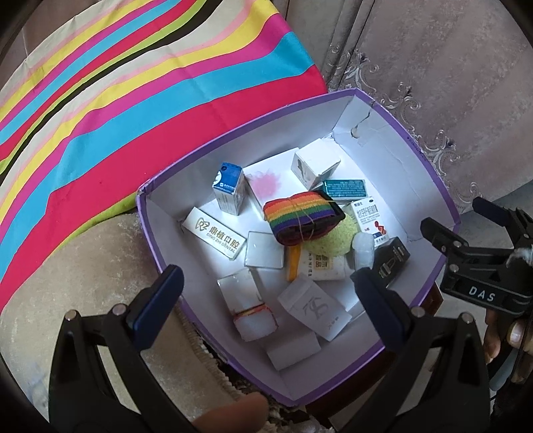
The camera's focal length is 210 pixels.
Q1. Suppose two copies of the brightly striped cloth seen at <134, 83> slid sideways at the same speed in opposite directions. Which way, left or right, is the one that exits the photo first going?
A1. Left.

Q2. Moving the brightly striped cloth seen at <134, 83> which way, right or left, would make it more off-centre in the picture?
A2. Left.

